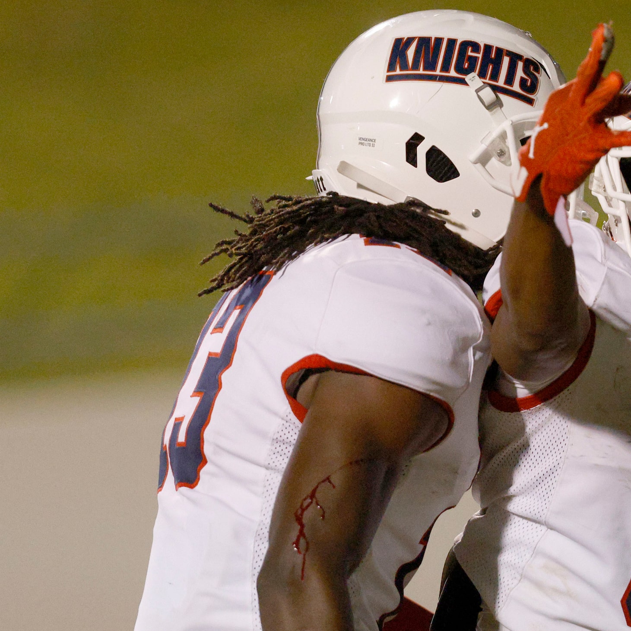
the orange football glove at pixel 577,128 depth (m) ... 1.46
